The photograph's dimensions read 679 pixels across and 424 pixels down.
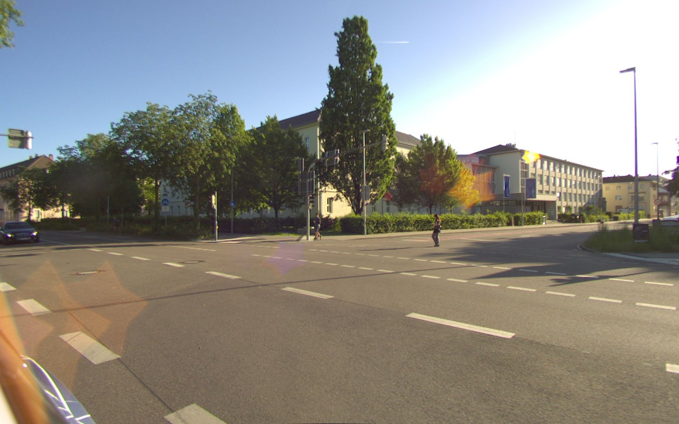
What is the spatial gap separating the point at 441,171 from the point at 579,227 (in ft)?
85.2

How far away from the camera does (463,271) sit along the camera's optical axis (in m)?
9.96

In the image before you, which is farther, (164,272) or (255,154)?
(255,154)

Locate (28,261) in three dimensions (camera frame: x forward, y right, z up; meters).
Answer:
(13.52, -11.71, -1.88)

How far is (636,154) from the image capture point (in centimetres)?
1703

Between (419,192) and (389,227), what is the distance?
50.4 ft

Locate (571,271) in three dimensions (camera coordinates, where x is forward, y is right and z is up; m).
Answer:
(10.28, 6.91, -1.71)

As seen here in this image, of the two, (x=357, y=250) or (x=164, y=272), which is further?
(x=357, y=250)

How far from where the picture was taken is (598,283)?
8254 millimetres

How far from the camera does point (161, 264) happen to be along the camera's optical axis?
11.6 m

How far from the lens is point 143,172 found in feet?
100

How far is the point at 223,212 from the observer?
37.5m

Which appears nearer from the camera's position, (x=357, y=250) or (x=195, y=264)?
(x=195, y=264)

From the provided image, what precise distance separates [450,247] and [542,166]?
6898 cm

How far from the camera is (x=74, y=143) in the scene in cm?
4153

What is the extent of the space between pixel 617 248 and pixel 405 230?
17.9 meters

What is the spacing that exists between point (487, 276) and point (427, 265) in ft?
8.08

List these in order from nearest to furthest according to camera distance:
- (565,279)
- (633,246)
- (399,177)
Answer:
(565,279)
(633,246)
(399,177)

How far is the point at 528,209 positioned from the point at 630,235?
42836mm

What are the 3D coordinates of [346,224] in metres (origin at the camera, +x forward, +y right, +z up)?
(31.24, 1.03, -1.18)

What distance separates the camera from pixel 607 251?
1681 cm

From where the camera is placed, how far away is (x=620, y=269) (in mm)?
10861

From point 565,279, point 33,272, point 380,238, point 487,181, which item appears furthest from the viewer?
point 487,181
